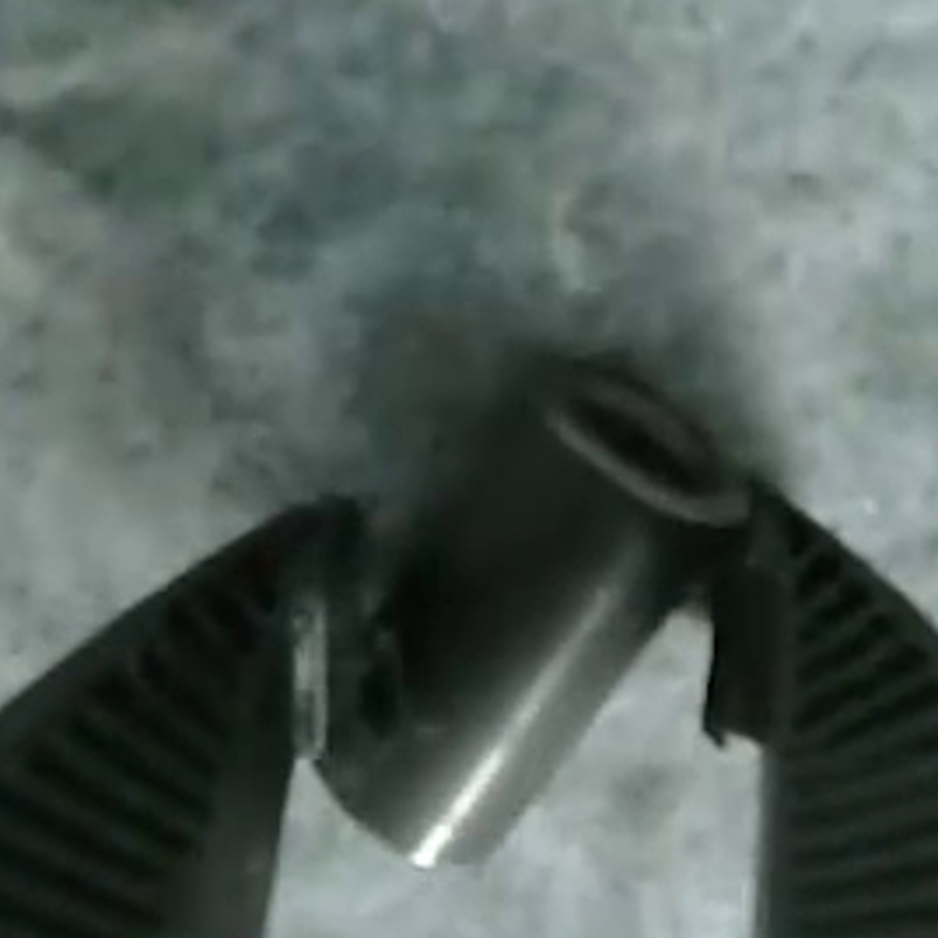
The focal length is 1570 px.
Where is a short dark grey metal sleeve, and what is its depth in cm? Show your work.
Position in the image: (593, 516)
Edges: (352, 815), (674, 410)
Apparent span = √((674 − 352)² + (815 − 410)²) = 517 px
Physical span ≈ 3.7 cm
Distance from the camera = focal length × physical span / apparent span = 1570 × 3.7 / 517 = 11.2 cm
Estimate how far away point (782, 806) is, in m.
0.092
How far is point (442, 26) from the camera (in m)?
0.107
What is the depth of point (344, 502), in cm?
11.8
